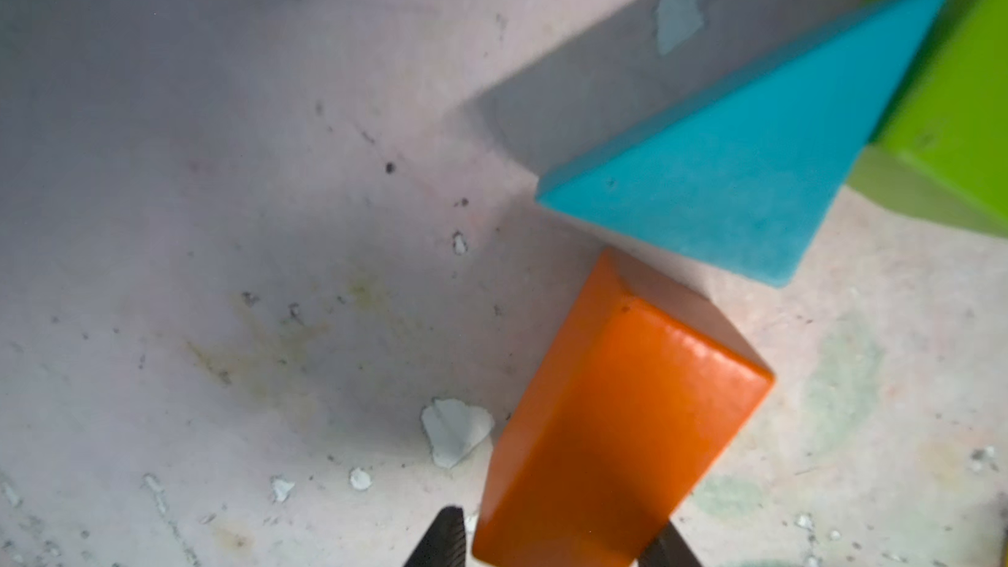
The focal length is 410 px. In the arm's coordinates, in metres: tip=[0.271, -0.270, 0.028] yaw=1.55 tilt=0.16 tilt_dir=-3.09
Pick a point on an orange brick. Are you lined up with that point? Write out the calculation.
Orange brick: pixel (615, 431)
Going straight down, the gripper lands at: (552, 499)
Gap right in the image ≈ 0.011 m
Gap up in the image ≈ 0.031 m
Image right, in the arm's axes = (cos(yaw), sin(yaw)) = (cos(1.55), sin(1.55)) = (0.021, 1.000)
Image up, in the arm's axes = (-sin(yaw), cos(yaw)) = (-1.000, 0.021)
Move = gap right × image right + gap up × image up = 0.011 × (0.021, 1.000) + 0.031 × (-1.000, 0.021) = (-0.031, 0.012) m
Target = tip + move = (0.271, -0.270) + (-0.031, 0.012) = (0.240, -0.258) m
Distance to move = √((-0.031)² + 0.012²) = 0.033 m
Lined up (within 0.02 m)? 0.033 ≥ 0.02, so no
